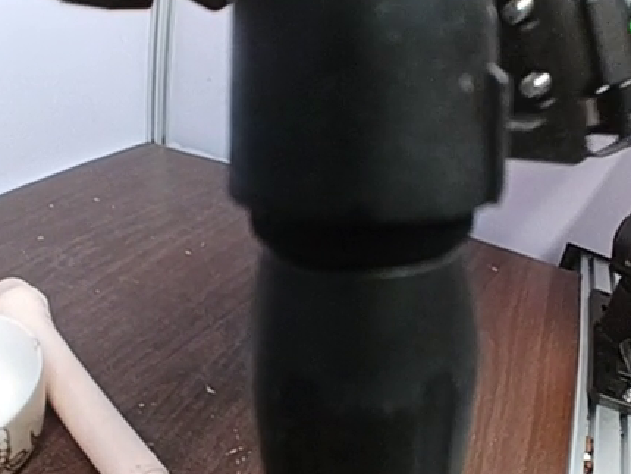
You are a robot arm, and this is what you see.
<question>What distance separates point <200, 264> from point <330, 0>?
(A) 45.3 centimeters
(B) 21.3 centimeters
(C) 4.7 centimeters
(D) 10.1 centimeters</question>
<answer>A</answer>
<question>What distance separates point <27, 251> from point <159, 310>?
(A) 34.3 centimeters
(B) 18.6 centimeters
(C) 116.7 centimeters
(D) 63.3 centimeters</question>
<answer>B</answer>
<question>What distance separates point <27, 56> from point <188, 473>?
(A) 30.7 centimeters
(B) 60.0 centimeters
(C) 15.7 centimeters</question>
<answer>B</answer>
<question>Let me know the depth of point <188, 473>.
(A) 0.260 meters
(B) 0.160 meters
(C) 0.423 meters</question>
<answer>A</answer>
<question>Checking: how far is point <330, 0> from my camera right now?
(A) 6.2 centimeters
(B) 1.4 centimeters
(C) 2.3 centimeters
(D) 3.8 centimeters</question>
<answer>D</answer>
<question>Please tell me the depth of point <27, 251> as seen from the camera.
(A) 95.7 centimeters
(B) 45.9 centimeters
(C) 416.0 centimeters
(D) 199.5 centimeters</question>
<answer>B</answer>
